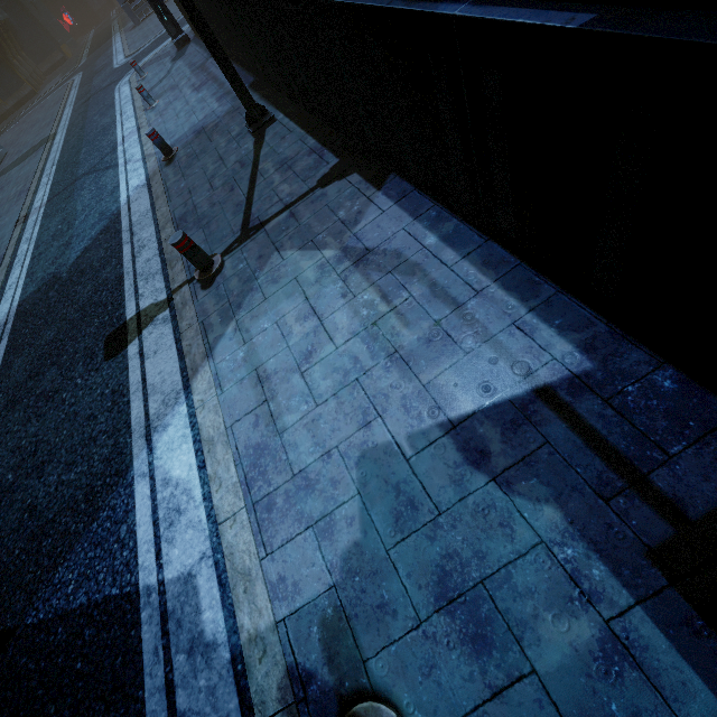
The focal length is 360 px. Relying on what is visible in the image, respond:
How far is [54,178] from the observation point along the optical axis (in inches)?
467

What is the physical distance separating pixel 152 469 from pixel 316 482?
6.13 feet

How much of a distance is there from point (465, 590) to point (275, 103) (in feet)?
27.5

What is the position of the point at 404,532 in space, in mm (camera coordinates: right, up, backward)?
(302, -1133, -2332)

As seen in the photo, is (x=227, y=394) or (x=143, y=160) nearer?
(x=227, y=394)

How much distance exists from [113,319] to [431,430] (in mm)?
5159

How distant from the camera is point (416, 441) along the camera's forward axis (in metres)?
2.60

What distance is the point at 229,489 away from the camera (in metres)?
3.03

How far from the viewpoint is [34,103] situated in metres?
28.4

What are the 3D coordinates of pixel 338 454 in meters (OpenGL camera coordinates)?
(-0.15, -0.75, -2.80)

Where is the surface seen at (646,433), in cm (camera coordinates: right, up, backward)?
(167, -43, -207)

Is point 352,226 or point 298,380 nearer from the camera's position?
point 298,380

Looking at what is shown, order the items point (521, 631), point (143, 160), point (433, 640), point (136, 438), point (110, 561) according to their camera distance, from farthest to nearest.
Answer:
point (143, 160) > point (136, 438) > point (110, 561) > point (433, 640) > point (521, 631)

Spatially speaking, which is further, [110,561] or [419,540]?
[110,561]

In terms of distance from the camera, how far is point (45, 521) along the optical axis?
12.5ft

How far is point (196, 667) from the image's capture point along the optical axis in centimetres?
245

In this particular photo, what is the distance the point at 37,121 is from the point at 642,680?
32.1 metres

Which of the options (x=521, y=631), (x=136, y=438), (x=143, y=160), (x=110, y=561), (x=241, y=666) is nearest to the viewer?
(x=521, y=631)

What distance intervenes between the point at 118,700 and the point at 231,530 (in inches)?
52.0

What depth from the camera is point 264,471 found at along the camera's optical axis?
300cm

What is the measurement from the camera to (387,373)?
9.77ft

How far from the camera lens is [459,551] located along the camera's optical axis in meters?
2.16

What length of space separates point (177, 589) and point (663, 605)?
3125mm
